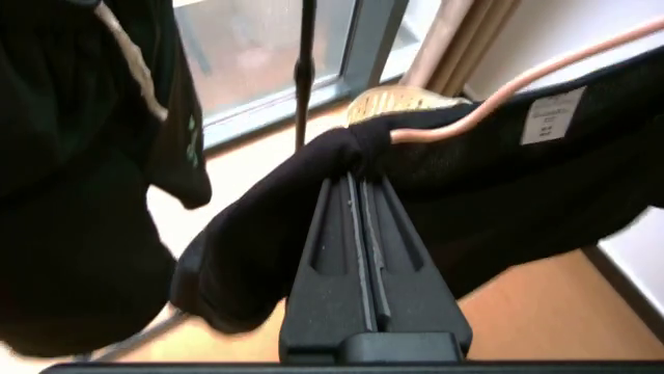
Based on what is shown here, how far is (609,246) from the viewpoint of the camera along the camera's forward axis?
49.42 inches

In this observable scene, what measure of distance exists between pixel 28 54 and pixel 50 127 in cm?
5.2

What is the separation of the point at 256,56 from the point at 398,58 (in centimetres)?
75.6

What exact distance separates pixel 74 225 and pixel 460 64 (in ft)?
4.33

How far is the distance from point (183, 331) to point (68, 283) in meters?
0.85

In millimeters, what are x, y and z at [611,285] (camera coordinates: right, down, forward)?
(1117, 389, 1300)

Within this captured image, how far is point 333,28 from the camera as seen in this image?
129.8 cm

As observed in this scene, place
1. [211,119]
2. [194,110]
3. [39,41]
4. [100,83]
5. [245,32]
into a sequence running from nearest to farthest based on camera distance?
[39,41]
[100,83]
[194,110]
[245,32]
[211,119]

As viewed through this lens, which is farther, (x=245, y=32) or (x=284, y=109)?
(x=284, y=109)

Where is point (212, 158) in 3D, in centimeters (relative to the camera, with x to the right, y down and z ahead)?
(-47.5, -11.6, 139.1)

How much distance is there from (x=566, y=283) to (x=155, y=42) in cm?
155.3

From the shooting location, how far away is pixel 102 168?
370 millimetres

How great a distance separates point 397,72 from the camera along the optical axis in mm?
1624

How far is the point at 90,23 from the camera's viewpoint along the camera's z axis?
0.30 m

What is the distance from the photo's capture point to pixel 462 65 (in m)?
1.29

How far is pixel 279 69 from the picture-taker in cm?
137.4

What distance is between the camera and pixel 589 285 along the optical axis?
130.2cm

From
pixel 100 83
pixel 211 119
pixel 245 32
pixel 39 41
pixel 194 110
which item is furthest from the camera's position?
pixel 211 119

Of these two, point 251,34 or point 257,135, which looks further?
point 257,135

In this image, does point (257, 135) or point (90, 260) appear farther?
point (257, 135)

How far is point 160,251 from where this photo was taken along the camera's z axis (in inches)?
20.88

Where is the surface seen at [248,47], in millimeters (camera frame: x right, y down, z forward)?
(-282, -499, 1206)

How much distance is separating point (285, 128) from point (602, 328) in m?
1.47
